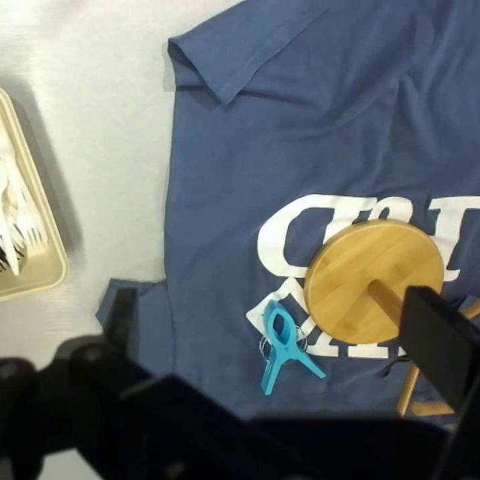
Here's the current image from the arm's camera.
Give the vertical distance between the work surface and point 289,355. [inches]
around 0.9 inches
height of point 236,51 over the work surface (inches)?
around 1.1 inches
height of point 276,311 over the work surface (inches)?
around 0.9 inches
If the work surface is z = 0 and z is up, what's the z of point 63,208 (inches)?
around 0.0 inches
